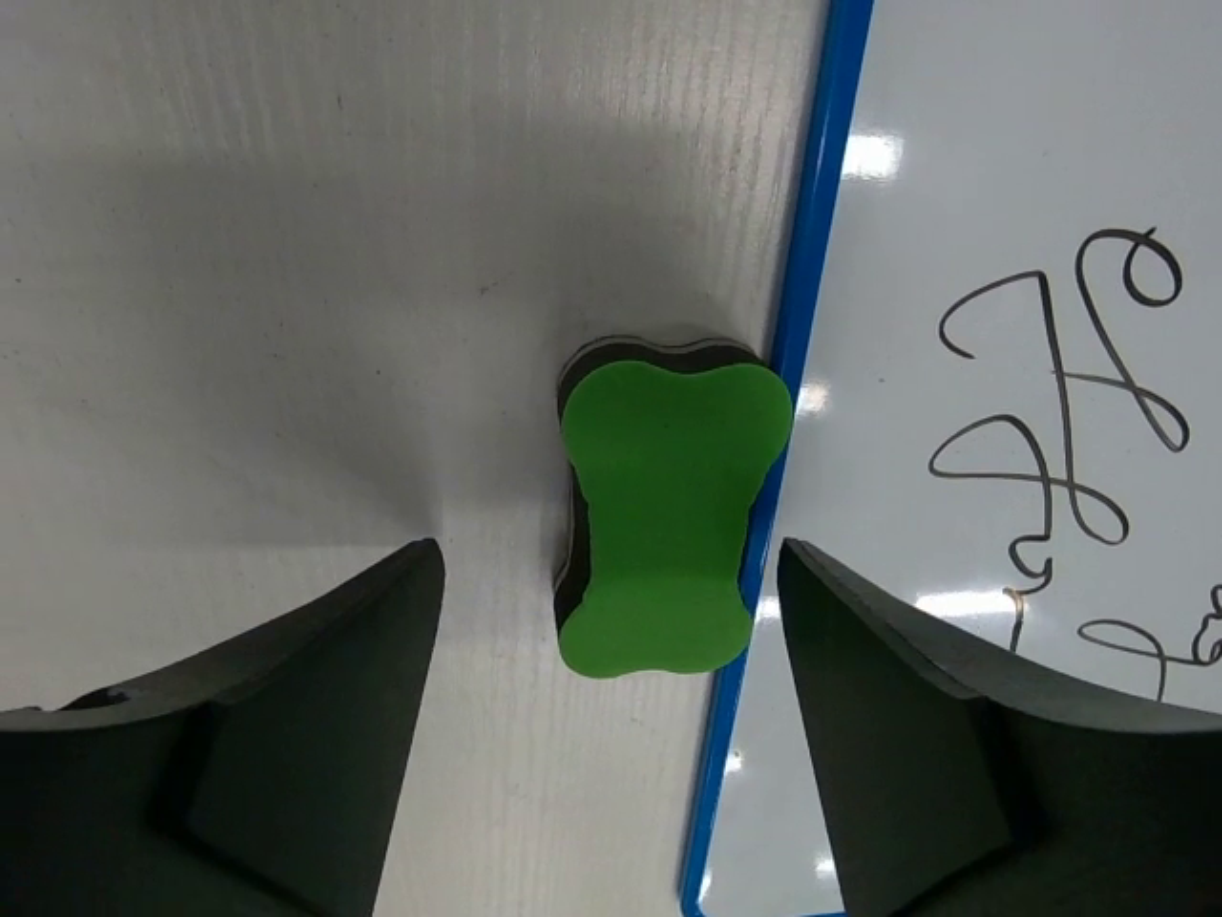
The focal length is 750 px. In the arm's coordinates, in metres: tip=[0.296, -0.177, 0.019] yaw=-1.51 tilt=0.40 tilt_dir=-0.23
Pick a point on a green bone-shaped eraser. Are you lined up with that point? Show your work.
Green bone-shaped eraser: at (659, 526)
Going straight down, the gripper lands at: (607, 556)
Error right in the picture ≈ 0.009 m
Error up in the picture ≈ 0.010 m
Picture right, in the arm's axes = (cos(yaw), sin(yaw)) = (cos(-1.51), sin(-1.51)) = (0.061, -0.998)
Picture up, in the arm's axes = (-sin(yaw), cos(yaw)) = (0.998, 0.061)
Move = error right * picture right + error up * picture up = 0.009 * (0.061, -0.998) + 0.010 * (0.998, 0.061) = (0.011, -0.008) m
Goal = tip + move = (0.296, -0.177) + (0.011, -0.008) = (0.307, -0.185) m
Length of the move = sqrt(0.011^2 + (-0.008)^2) = 0.014 m
Lined up (within 0.02 m)? 0.014 < 0.02, so yes
